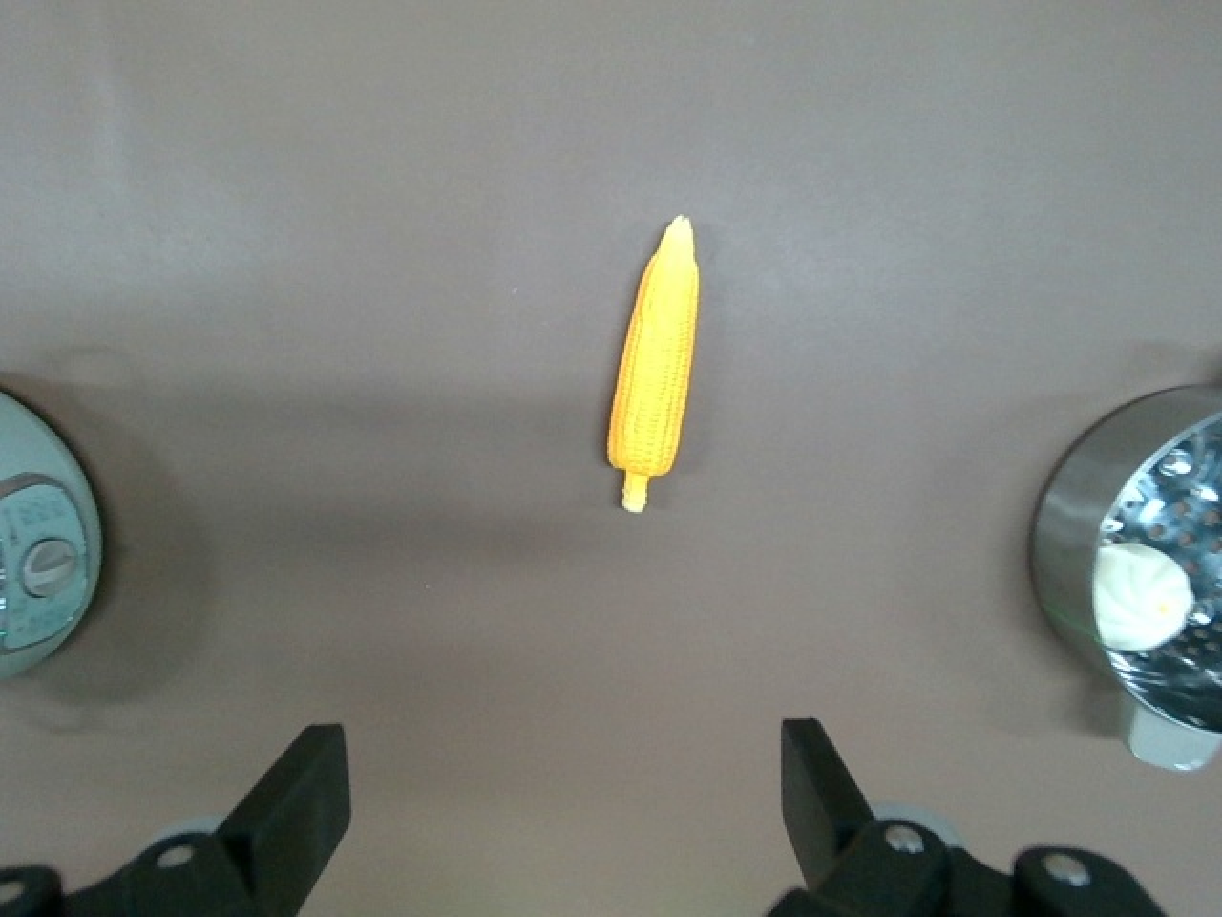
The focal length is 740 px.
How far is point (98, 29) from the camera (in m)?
0.515
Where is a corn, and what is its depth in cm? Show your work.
Location: (655, 367)
Edges: (631, 511), (680, 217)
Apparent size = √((680 − 631)² + (511 − 217)²) = 298 px
Physical size ≈ 21.0 cm
Distance from the camera = focal length × physical size ÷ apparent size = 740 × 21.0 ÷ 298 = 52.1 cm
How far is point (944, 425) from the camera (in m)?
0.545
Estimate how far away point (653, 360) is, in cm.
50.3
